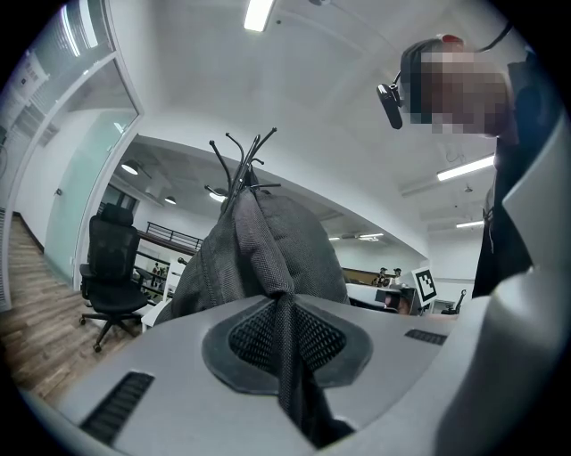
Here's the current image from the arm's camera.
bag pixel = (x=268, y=254)
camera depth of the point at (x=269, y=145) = 1.7 m
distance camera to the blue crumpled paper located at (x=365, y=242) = can't see any blue crumpled paper
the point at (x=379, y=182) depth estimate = 2.4 m
